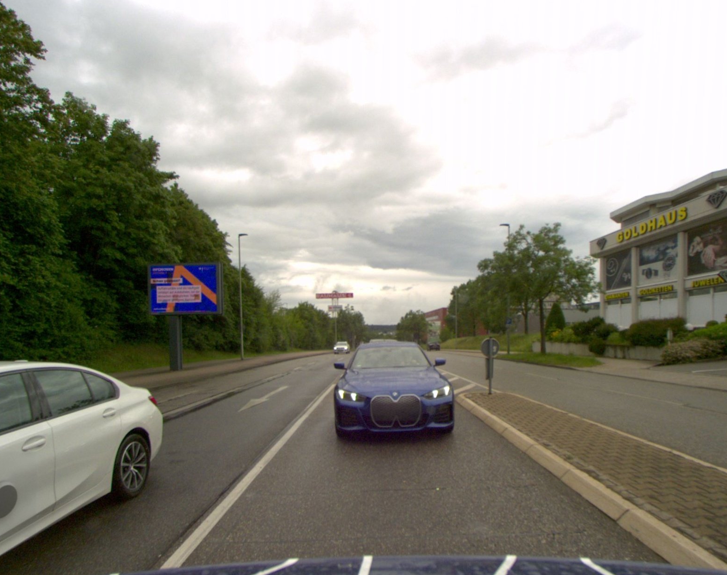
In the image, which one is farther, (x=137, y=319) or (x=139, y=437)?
(x=137, y=319)

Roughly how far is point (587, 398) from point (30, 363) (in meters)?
22.4

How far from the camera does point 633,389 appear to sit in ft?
41.2

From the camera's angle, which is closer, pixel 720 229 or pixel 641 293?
pixel 720 229

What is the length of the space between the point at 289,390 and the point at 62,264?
15665mm

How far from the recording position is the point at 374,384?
6.44 metres

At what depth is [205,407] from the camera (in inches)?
426

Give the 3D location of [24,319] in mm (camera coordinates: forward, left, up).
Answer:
(19328, 15293, -1505)

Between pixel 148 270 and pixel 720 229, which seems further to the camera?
pixel 720 229

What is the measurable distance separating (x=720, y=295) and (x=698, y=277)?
2.16 m

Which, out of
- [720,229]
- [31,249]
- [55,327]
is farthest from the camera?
[720,229]

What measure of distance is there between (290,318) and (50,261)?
55.7m

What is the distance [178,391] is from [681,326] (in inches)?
1066

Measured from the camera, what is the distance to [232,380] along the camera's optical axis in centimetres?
1866

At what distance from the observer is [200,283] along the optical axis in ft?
75.3

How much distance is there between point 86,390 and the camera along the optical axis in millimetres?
3990

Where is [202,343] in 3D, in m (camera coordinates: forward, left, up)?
(37.42, 14.27, -5.09)

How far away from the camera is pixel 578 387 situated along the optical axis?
1278 centimetres

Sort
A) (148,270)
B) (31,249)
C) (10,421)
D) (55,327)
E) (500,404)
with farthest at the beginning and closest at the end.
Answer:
1. (148,270)
2. (55,327)
3. (31,249)
4. (500,404)
5. (10,421)

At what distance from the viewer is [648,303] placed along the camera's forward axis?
34.8m

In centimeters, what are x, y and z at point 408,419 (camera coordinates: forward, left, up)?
(579, -64, -188)

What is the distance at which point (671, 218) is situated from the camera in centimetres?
3148

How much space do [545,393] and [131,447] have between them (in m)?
10.6
